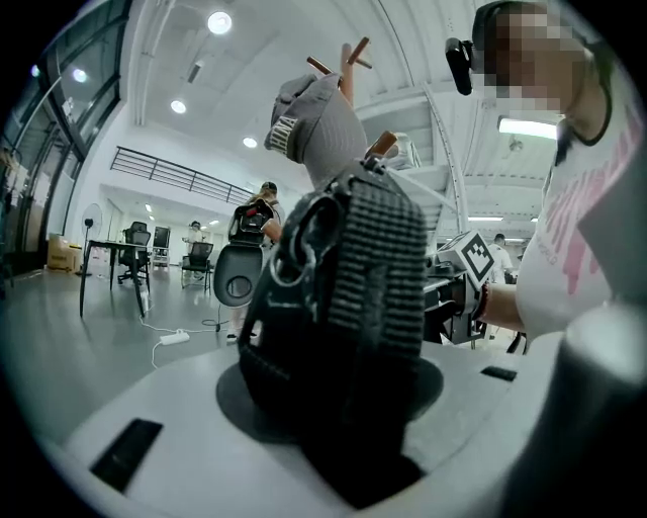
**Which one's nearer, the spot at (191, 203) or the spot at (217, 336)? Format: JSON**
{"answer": "spot at (217, 336)"}

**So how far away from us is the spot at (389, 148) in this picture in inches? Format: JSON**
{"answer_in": 5.5}

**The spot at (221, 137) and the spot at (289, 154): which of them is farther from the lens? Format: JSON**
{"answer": "spot at (221, 137)"}

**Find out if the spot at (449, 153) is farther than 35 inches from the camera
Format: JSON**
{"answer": false}

